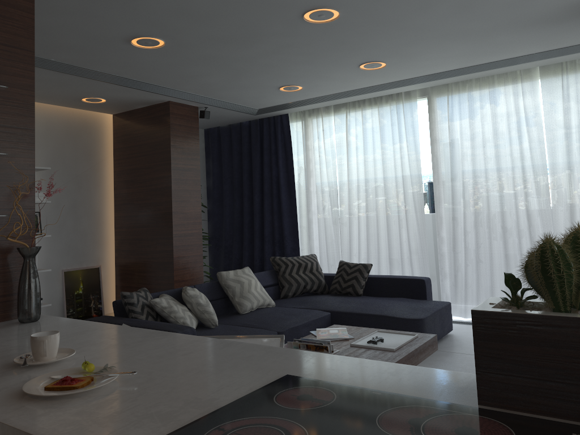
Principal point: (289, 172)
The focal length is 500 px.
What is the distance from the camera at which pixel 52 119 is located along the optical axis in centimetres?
575

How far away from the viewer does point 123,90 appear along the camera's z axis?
5.15m

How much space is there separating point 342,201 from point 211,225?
2.18 metres

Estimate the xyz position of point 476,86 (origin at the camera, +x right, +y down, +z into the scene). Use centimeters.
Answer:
(201, -93, 539)

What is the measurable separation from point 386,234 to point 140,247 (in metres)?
2.91

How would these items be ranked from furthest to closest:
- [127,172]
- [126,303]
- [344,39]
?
[127,172], [344,39], [126,303]

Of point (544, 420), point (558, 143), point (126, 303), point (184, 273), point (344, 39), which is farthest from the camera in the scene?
point (184, 273)

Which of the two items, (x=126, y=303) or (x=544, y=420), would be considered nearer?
(x=544, y=420)

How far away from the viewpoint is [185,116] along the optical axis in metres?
5.86

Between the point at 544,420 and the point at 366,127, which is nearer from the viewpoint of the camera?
the point at 544,420

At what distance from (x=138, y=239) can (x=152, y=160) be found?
3.10 ft

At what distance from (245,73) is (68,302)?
10.9ft

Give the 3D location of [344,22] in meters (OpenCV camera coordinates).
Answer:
(0.39, -1.08, 3.60)

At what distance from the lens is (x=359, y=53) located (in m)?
4.31

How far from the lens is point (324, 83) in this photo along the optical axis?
5.24 metres

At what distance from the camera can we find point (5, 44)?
244cm

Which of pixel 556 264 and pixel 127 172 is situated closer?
pixel 556 264

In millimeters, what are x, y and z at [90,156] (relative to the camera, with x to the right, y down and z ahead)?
(-2429, -205, 6105)

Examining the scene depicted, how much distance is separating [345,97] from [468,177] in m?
1.65

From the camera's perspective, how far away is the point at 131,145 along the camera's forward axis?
6.03 meters

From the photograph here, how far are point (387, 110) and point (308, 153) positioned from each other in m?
1.20

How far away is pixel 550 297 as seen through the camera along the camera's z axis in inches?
41.4

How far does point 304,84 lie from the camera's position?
17.2 feet
